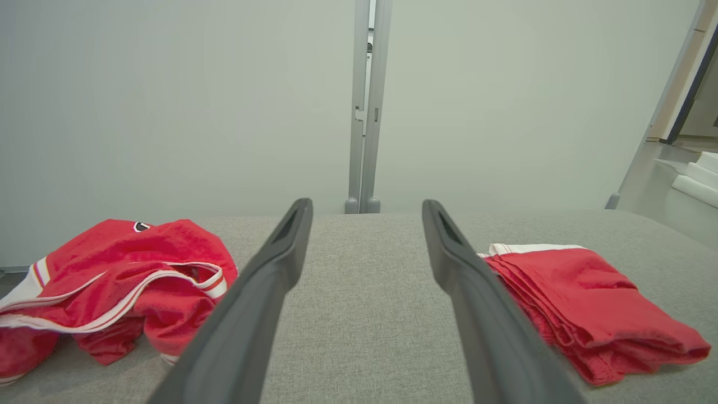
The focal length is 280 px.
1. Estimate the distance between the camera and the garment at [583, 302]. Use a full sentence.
The garment at [583, 302] is at a depth of 9.6in.
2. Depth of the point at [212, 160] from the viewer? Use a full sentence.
The point at [212, 160] sits 27.1in from the camera.
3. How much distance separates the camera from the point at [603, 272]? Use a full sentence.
The point at [603, 272] has a depth from the camera of 11.5in.
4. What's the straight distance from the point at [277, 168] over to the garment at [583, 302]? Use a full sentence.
The distance of the point at [277, 168] from the garment at [583, 302] is about 26.2in.
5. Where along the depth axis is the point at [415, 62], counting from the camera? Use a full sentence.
Seen from the camera, the point at [415, 62] lies at a depth of 26.6in.
